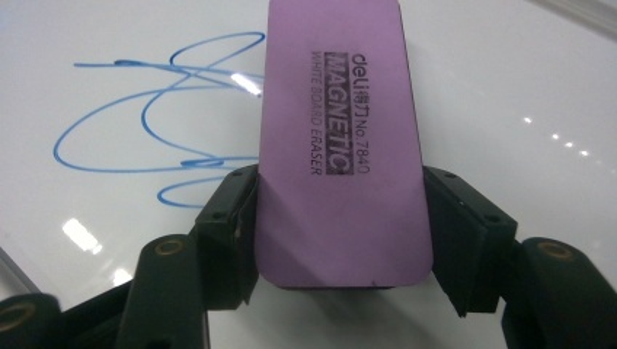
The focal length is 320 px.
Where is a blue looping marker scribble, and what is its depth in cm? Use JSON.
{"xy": [208, 74], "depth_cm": 14.6}
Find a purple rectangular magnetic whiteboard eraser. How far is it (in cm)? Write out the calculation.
Position in the image: (344, 231)
Edges: (261, 143), (418, 143)
Size in the image = 418 − 261 = 157 px
Physical size ≈ 4.5 cm
Distance from the camera = focal length × physical size / size in the image = 320 × 4.5 / 157 = 9.2 cm
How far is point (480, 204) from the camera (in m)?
0.07
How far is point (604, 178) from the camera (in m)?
0.13
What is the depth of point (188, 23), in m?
0.16
